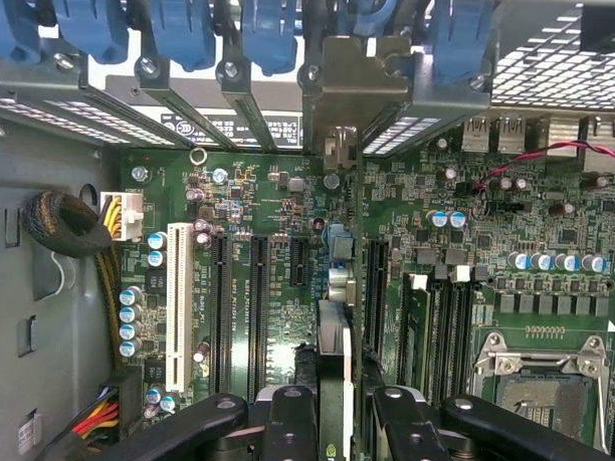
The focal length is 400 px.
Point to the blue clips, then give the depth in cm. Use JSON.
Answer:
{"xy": [181, 25], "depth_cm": 8.3}

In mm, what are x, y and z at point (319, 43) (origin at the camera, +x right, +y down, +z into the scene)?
(3, -45, 96)

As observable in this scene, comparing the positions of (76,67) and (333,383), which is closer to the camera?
(76,67)

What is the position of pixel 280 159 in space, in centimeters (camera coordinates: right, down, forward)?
(-1.4, -3.7, 20.7)

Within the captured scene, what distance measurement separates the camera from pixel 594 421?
216 mm

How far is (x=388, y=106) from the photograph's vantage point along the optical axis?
0.360ft

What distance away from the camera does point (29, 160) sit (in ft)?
0.489

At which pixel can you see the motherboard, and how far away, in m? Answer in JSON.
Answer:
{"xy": [260, 191], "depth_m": 0.208}

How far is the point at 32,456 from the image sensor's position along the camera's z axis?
0.156 metres

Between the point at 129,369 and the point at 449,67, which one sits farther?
the point at 129,369

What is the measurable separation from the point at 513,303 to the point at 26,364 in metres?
0.226

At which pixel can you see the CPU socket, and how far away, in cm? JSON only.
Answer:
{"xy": [539, 372], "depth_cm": 21.3}

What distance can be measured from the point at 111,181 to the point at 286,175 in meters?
0.092

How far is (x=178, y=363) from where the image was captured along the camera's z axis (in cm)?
20.0

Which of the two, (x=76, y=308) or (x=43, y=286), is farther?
(x=76, y=308)

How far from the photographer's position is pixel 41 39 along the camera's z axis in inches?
3.69

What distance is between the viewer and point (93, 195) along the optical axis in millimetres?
196

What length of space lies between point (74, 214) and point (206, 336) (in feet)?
0.296

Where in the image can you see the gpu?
[334, 358]

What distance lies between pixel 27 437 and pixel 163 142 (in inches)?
5.29

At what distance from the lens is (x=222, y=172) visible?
206mm
